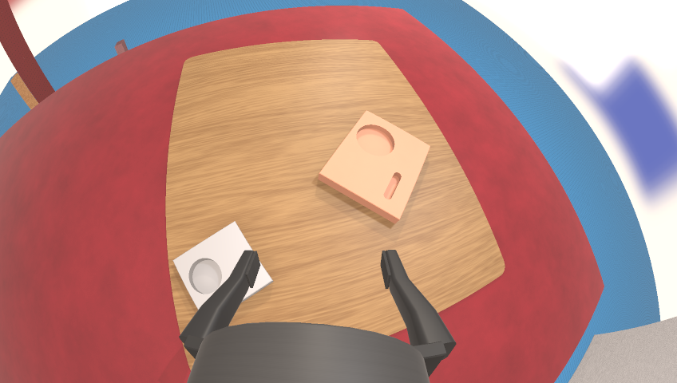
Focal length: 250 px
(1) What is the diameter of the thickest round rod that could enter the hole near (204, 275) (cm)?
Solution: ~3.0 cm
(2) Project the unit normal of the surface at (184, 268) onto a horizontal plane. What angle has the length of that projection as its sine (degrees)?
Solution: ~0°
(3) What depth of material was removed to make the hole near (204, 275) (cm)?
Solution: ~0.8 cm
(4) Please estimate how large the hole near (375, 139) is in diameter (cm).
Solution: ~4.3 cm
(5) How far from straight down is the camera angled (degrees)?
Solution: ~28°
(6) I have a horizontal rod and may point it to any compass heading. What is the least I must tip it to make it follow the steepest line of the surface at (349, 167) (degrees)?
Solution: ~0°
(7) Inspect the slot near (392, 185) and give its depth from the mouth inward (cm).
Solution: ~0.6 cm
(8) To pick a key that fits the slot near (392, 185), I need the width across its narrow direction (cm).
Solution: ~0.8 cm
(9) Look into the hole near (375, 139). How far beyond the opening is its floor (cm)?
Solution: ~0.6 cm
